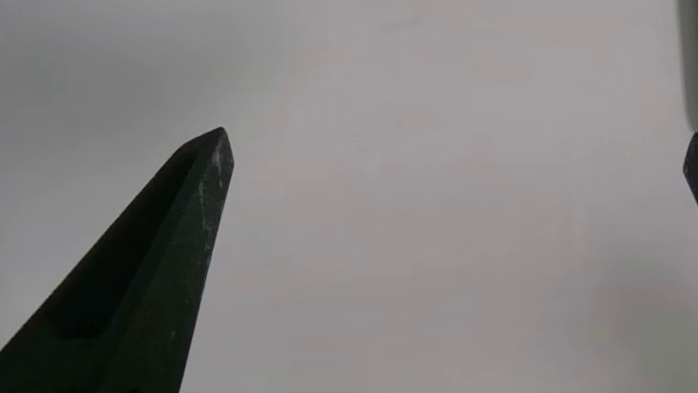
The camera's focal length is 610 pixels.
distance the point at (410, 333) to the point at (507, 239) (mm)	69
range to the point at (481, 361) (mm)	314
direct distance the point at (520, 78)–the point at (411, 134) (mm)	62
